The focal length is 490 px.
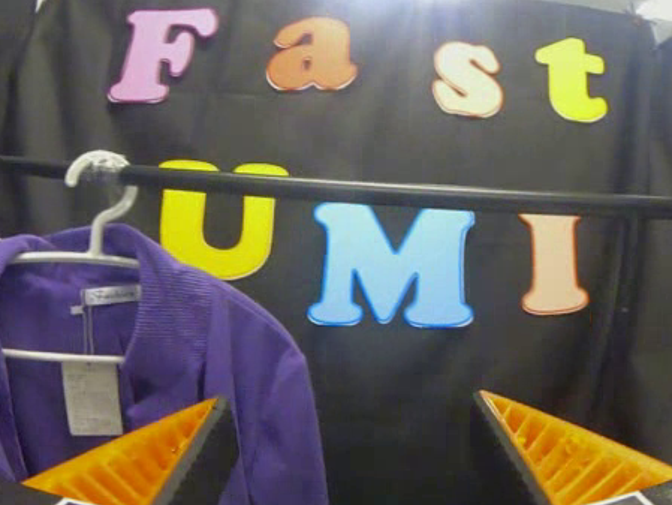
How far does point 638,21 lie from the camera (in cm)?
107.9

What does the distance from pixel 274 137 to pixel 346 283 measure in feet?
1.450

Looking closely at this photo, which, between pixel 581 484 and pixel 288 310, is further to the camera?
pixel 288 310

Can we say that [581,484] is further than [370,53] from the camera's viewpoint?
No

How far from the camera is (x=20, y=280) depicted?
334 mm

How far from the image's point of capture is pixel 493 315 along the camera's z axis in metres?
1.085

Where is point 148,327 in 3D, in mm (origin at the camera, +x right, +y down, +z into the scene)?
(-142, 68, 345)

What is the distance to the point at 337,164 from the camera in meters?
1.130

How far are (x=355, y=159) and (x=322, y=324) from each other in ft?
1.467

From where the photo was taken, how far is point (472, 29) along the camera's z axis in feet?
3.677

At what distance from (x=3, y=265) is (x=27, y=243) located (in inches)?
1.43

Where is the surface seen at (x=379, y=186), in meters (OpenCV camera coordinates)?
(0.030, -0.051, 0.325)

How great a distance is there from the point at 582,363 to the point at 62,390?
1.116 metres

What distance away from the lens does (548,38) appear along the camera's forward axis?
3.633 feet

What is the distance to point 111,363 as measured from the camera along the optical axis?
0.365 meters

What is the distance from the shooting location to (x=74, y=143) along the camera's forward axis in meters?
1.141

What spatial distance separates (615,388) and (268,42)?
4.357 feet

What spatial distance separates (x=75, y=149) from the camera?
1.142 m

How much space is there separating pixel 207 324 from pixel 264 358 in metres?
0.077

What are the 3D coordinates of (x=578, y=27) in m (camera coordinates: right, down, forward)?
(0.699, -0.704, 1.102)

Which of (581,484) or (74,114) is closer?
(581,484)
